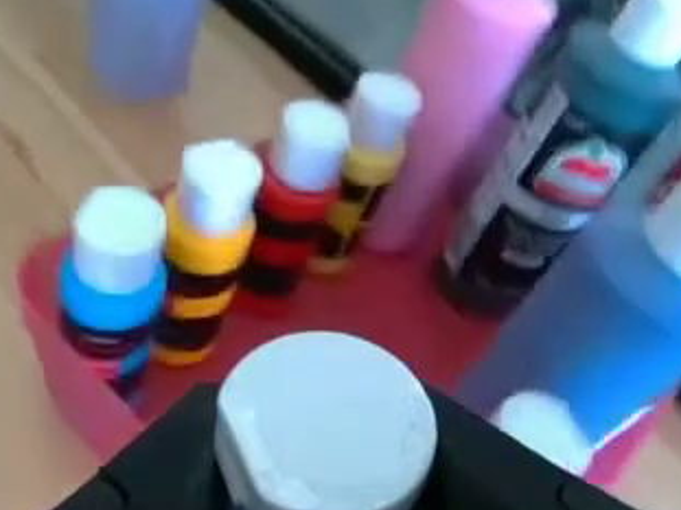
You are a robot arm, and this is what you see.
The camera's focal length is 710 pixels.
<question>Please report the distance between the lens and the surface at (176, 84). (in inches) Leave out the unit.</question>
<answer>16.1</answer>
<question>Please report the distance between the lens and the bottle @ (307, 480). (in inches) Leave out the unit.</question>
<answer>3.2</answer>
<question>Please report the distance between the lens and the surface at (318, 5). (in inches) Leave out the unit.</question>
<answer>91.9</answer>
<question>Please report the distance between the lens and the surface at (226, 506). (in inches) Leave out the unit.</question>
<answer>3.6</answer>
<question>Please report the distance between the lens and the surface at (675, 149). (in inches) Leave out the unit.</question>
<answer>11.7</answer>
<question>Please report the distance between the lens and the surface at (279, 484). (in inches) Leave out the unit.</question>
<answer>3.1</answer>
